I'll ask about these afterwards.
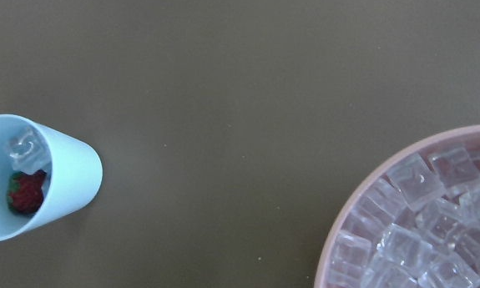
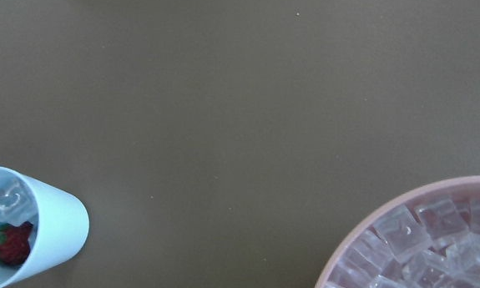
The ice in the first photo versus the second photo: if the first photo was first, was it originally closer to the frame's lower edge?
no
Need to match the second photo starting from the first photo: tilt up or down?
up
